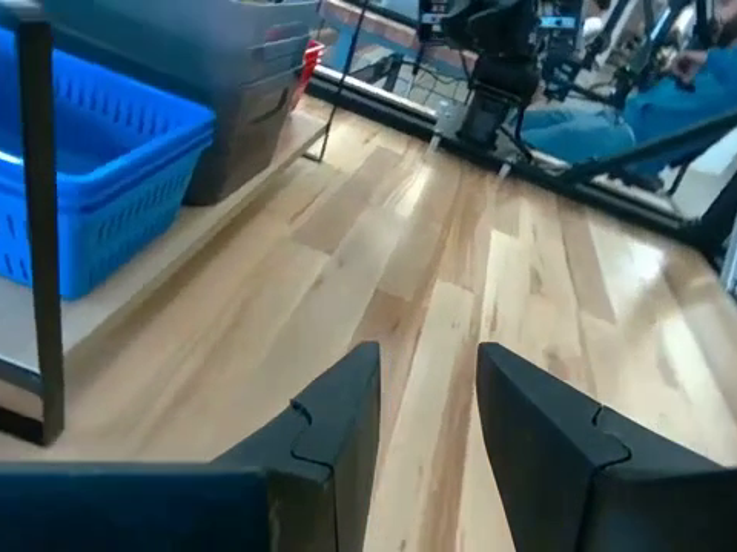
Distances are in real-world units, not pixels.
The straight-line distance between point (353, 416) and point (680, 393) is 42.6 centimetres.
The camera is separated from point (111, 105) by 27.4 centimetres.
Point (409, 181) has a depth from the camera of 58.3 centimetres.
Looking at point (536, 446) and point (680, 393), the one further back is point (680, 393).
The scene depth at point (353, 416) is 7.0 centimetres.
